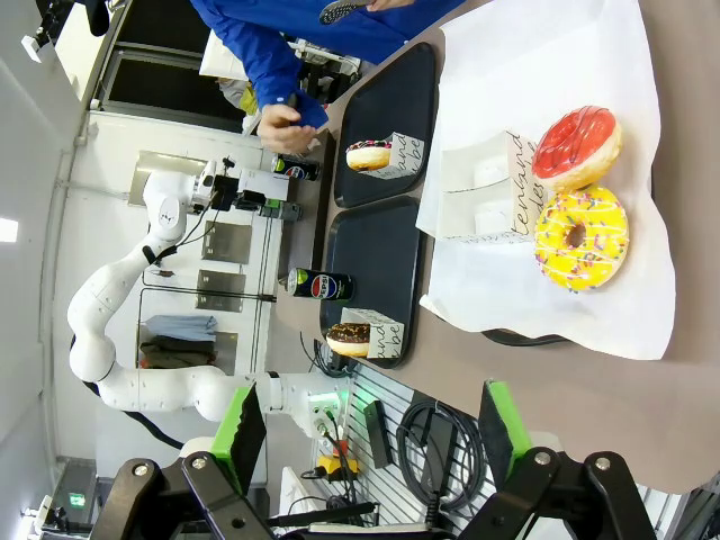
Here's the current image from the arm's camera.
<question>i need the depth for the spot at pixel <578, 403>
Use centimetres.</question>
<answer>It's 32.1 cm away.</answer>
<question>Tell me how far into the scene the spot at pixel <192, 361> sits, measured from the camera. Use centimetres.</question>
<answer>About 398.0 cm from the camera.</answer>
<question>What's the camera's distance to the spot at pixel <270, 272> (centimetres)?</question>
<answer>The depth is 437.0 cm.</answer>
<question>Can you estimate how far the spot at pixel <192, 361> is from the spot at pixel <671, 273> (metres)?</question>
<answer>approx 4.329 m</answer>
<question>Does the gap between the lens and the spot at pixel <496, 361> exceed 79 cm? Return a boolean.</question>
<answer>False</answer>
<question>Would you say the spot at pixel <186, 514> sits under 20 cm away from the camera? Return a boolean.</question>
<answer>True</answer>
